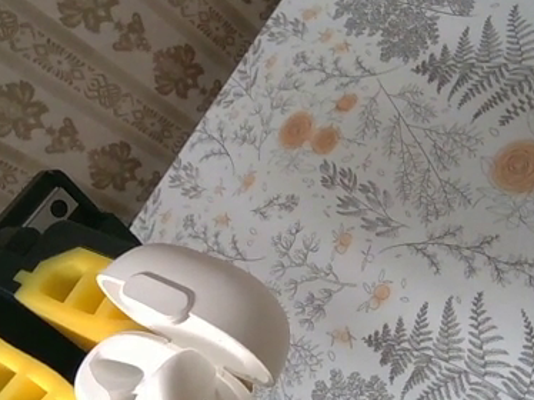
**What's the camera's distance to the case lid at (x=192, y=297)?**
9.9 cm

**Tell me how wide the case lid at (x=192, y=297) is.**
1.8 cm

